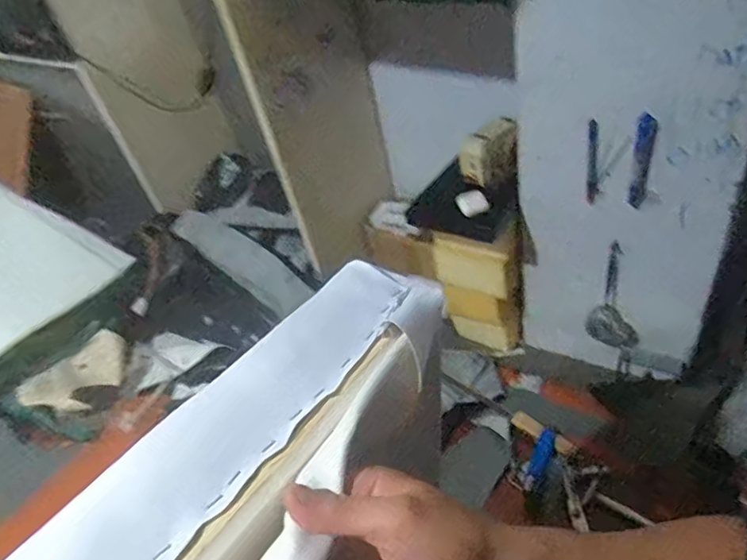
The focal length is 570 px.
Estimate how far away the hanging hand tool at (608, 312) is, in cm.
96.7
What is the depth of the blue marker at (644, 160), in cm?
79.3
